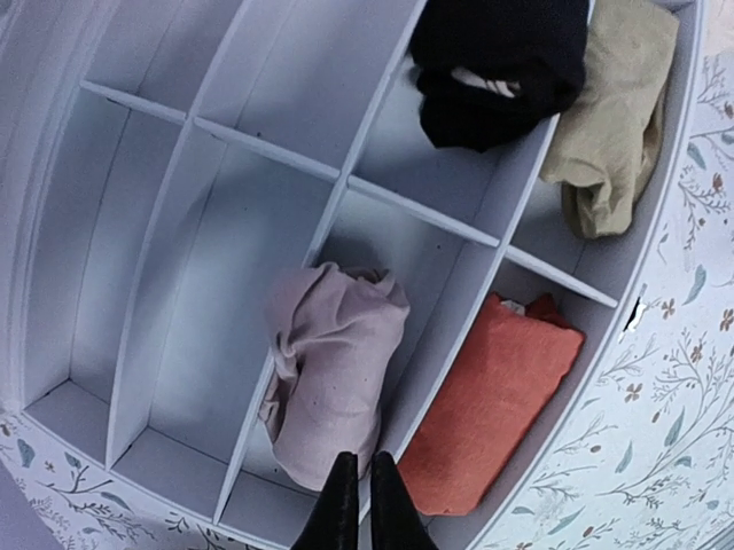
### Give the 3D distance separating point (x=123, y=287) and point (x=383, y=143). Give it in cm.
Close to 14.6 centimetres.

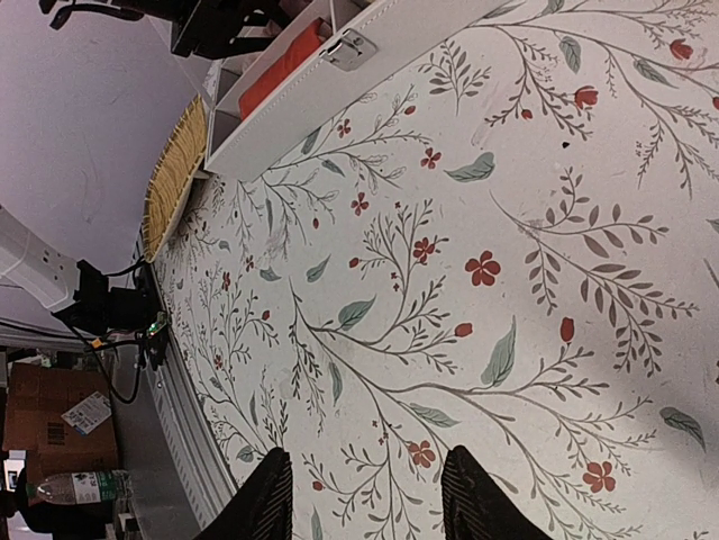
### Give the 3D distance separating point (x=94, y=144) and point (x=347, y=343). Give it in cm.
Close to 61.3 centimetres.

